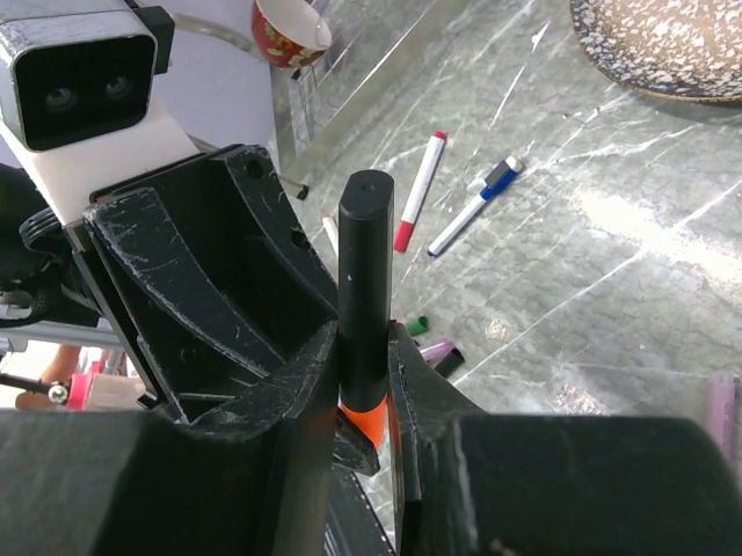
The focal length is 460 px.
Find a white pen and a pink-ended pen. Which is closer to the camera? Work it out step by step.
White pen: pixel (508, 168), depth ≈ 36.0 cm
Pink-ended pen: pixel (722, 385), depth ≈ 22.9 cm
Compare the depths: 22.9 < 36.0
Closer: pink-ended pen
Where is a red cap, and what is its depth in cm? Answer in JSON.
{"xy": [406, 226], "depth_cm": 44.6}
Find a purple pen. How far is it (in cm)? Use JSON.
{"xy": [436, 350], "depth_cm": 37.6}
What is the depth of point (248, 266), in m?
0.192
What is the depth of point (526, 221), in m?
0.347
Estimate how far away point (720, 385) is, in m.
0.230
